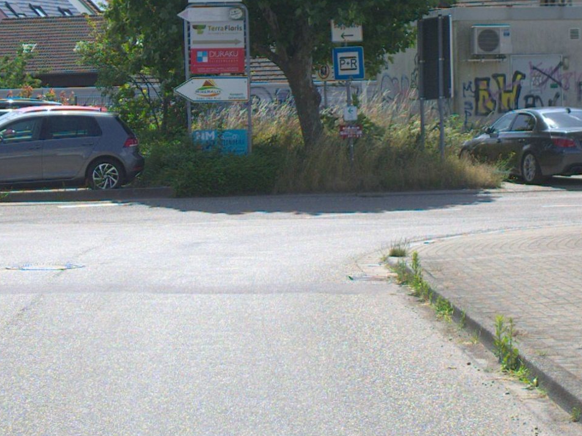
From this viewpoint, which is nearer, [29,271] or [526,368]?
[526,368]

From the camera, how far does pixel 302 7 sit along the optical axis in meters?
39.7

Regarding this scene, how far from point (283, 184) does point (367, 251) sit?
520 inches

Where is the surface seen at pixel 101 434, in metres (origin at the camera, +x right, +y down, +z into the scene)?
(-0.91, 1.03, 10.07)

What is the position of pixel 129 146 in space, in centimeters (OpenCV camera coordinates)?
(-280, -123, 3626)

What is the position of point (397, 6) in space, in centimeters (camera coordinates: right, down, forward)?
(196, -387, 3858)

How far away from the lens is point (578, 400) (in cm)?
1100

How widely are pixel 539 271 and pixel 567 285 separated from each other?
147 cm

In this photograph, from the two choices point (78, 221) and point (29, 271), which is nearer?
point (29, 271)

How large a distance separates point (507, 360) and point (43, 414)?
368 centimetres

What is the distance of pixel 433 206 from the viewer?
33.8m

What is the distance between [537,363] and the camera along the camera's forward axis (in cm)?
1240

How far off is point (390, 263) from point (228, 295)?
14.0 feet

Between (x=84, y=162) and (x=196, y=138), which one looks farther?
(x=196, y=138)

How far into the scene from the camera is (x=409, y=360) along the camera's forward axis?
13238 mm

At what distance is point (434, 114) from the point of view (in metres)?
43.5

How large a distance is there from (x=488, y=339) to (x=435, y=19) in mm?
25459

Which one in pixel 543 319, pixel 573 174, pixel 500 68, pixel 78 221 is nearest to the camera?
pixel 543 319

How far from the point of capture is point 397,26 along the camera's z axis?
38228 mm

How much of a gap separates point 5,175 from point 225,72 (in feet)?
26.0

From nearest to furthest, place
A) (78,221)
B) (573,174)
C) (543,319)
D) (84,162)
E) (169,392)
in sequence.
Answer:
(169,392)
(543,319)
(78,221)
(84,162)
(573,174)

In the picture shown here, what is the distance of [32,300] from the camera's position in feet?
57.1

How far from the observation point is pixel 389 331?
15.1 meters
